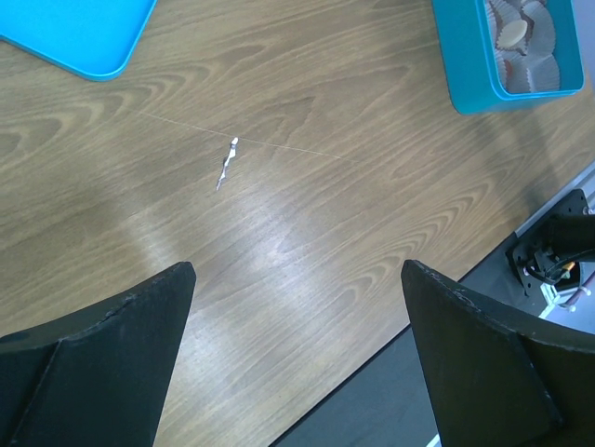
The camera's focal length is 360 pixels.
Please tell me the depth of the spot at pixel (98,430) as seen from the camera. Use centimeters.
Answer:
8.1 cm
Estimate the camera's range to the spot at pixel (405,230). Use centimeters.
Answer:
38.6 cm
Estimate depth: the spot at pixel (176,20). Use centimeters.
Answer:
28.8 cm
Checking: how far is the spot at pixel (98,430) from the spot at pixel (253,123) (centimeters)?
Answer:
26.9 cm
